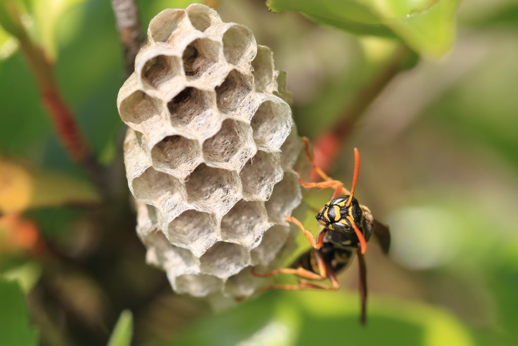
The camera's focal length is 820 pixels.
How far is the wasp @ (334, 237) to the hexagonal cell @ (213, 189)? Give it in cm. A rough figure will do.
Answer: Approximately 2 centimetres
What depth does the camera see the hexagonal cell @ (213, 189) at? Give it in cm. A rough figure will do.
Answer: Approximately 8 centimetres
